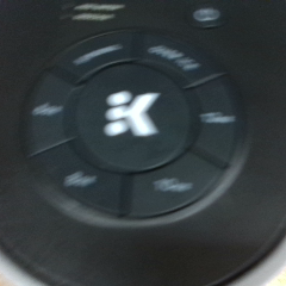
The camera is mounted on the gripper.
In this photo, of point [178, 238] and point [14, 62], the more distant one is point [14, 62].
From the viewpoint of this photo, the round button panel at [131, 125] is 0.111 meters away.
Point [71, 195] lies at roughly 0.104 meters from the camera.
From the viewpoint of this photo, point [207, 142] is 0.107 meters away.
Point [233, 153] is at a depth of 0.105 meters.
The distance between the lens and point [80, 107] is 0.115 meters.
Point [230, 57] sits 0.119 meters from the camera.
